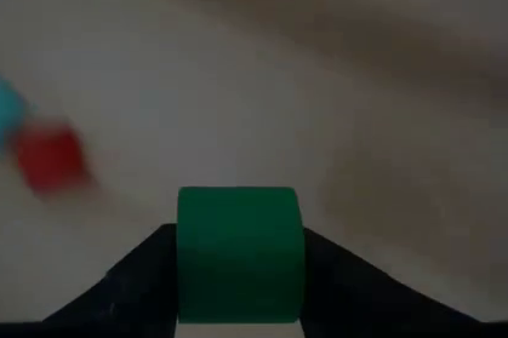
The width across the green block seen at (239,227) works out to 2.9 cm.
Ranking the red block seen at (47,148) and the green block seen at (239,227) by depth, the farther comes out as the red block.
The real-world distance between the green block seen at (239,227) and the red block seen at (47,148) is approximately 15.5 cm.
